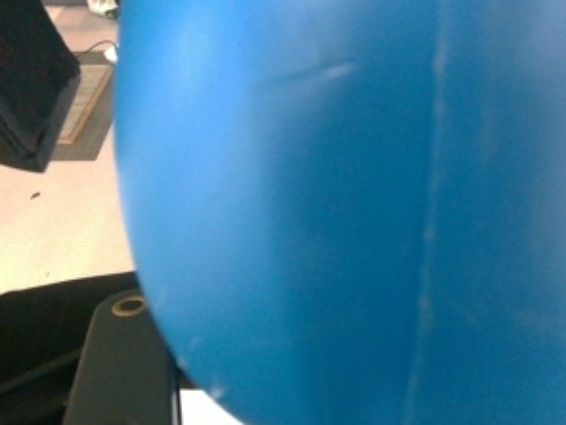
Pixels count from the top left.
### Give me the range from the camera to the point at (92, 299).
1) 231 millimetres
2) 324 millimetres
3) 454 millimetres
3

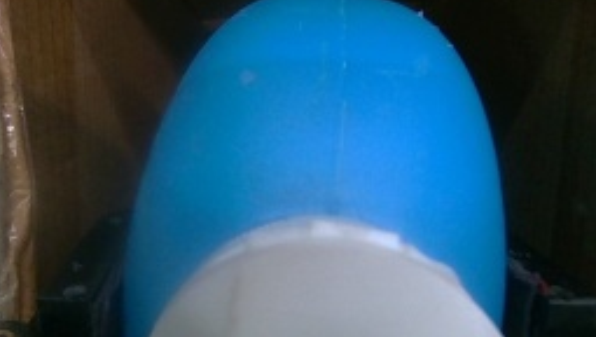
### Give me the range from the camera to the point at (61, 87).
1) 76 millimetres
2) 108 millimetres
1

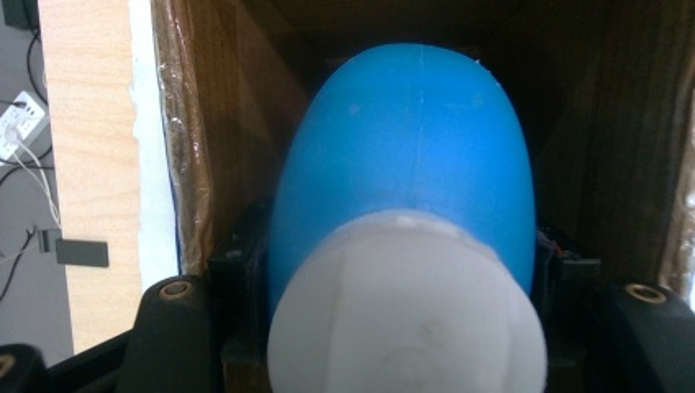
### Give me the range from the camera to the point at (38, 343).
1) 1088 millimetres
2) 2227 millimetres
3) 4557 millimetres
1

